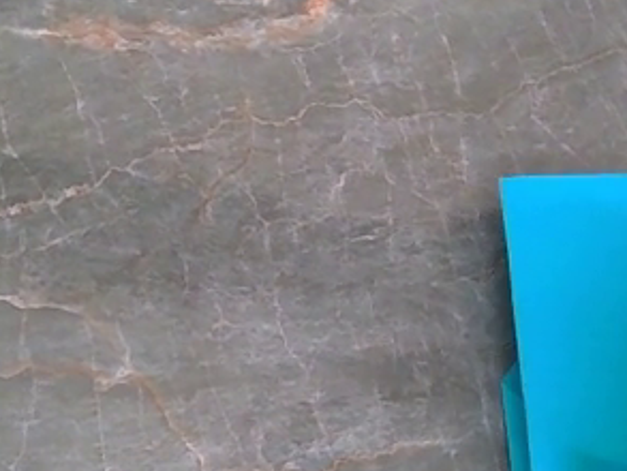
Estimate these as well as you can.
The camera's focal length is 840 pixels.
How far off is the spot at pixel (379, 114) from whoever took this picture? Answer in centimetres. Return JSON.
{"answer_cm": 28.5}
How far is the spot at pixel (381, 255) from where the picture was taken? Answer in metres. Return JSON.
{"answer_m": 0.270}
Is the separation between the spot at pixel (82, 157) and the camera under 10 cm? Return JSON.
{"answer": false}
